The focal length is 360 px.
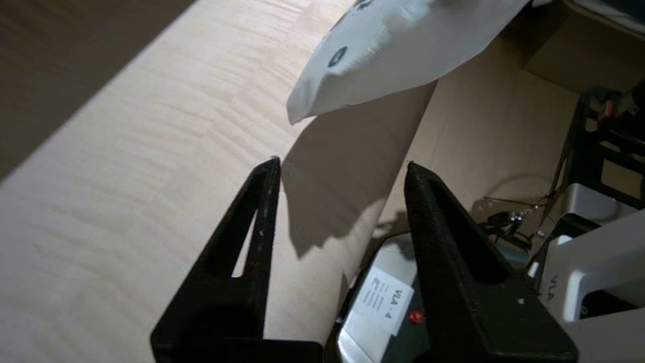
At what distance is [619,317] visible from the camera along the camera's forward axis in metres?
0.316

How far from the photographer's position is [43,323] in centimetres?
17.7

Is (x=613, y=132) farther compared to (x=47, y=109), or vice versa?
(x=613, y=132)

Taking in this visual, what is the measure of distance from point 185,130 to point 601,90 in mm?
675

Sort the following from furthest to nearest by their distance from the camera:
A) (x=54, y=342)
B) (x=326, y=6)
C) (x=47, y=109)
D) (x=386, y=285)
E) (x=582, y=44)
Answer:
(x=582, y=44) > (x=386, y=285) > (x=326, y=6) > (x=47, y=109) > (x=54, y=342)

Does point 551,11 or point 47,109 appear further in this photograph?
point 551,11

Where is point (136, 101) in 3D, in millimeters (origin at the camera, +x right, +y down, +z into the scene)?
(-129, -55, 244)

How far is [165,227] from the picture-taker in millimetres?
209

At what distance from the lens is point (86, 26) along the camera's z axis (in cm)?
26.8

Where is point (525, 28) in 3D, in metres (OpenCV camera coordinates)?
(0.828, -0.625, 1.480)

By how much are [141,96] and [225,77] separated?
0.196 ft

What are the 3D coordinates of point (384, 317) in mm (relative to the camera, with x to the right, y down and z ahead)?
(123, 273, 722)

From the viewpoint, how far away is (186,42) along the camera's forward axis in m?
0.275

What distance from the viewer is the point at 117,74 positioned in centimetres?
25.2

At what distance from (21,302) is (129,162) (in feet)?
0.302

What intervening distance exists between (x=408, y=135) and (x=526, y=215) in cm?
40.6

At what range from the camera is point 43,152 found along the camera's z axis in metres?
0.217

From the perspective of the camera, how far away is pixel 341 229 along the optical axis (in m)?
0.230

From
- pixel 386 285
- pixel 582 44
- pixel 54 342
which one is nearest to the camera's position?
pixel 54 342

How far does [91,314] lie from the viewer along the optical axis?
0.183 metres

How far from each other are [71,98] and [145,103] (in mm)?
48

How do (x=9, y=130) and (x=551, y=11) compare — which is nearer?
(x=9, y=130)

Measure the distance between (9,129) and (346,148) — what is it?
21.8cm
